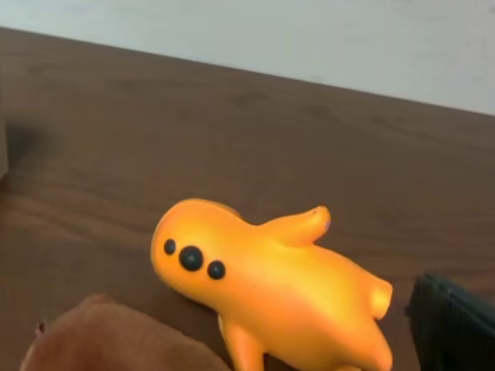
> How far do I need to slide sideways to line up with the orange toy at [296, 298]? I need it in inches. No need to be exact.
The lateral offset of the orange toy at [296, 298] from the gripper fingertips is 2 inches to the right.
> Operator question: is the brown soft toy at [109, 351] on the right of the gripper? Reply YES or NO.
NO.
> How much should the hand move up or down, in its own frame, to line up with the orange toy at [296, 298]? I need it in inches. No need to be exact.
The gripper's vertical error to the orange toy at [296, 298], expressed in its own frame, is 4 inches down.
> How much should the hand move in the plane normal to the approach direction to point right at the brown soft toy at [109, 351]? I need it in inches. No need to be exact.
The alignment correction needed for the brown soft toy at [109, 351] in the gripper's own frame is 1 inch to the left and 4 inches down.
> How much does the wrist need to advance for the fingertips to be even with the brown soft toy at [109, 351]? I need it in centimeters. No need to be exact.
The forward offset of the brown soft toy at [109, 351] from the gripper's fingertips along the gripper's axis is 7 centimeters.
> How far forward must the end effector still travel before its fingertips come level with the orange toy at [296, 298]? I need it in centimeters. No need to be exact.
Along the gripper's pointing direction, the orange toy at [296, 298] lies ahead of the fingertips by 11 centimeters.
